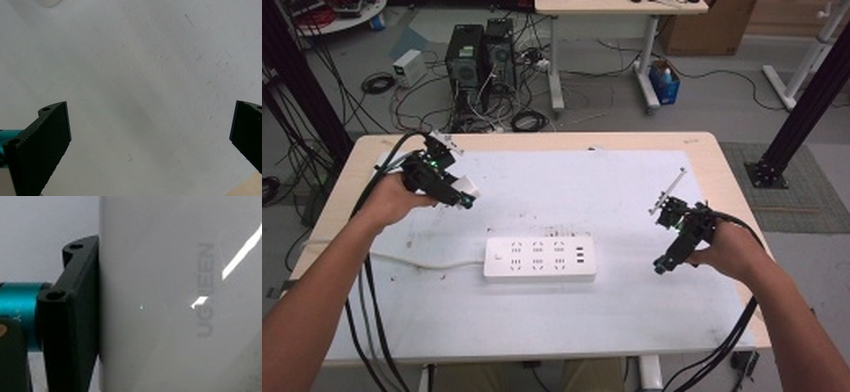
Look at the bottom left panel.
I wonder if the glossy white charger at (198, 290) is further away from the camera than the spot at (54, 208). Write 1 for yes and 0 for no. 0
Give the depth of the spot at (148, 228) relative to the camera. 3.6 inches
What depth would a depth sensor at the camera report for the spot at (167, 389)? 3.8 inches
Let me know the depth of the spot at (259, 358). 3.6 inches
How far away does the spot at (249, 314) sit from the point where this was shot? 3.6 inches
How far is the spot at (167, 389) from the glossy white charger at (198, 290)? 1.0 inches
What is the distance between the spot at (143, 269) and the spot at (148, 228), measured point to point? 0.4 inches
